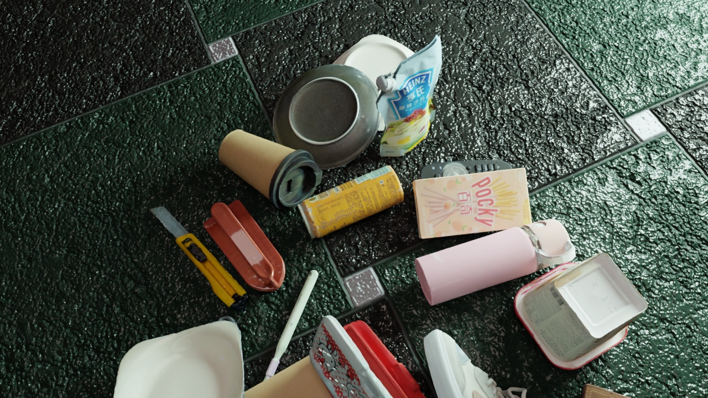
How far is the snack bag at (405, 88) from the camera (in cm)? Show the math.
Edge pixels: (438, 35), (381, 156)
Real size across the view ≈ 18.7 cm
Size in the image = sqrt((438 - 381)^2 + (156 - 35)^2) = 134 px
Focal length ≈ 510 px
Depth = focal length * real size / size in the image = 510 * 18.7 / 134 = 71.2 cm
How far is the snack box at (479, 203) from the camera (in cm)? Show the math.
Edge pixels: (416, 210), (529, 197)
Real size across the view ≈ 16.1 cm
Size in the image = sqrt((529 - 416)^2 + (210 - 197)^2) = 114 px
Depth = focal length * real size / size in the image = 510 * 16.1 / 114 = 72.0 cm
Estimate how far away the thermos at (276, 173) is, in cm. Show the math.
Edge pixels: (232, 131), (312, 195)
Real size across the view ≈ 15.1 cm
Size in the image = sqrt((312 - 232)^2 + (195 - 131)^2) = 102 px
Depth = focal length * real size / size in the image = 510 * 15.1 / 102 = 75.5 cm
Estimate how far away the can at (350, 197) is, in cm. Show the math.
Edge pixels: (304, 222), (399, 181)
Real size across the view ≈ 14.9 cm
Size in the image = sqrt((399 - 304)^2 + (222 - 181)^2) = 103 px
Depth = focal length * real size / size in the image = 510 * 14.9 / 103 = 73.8 cm
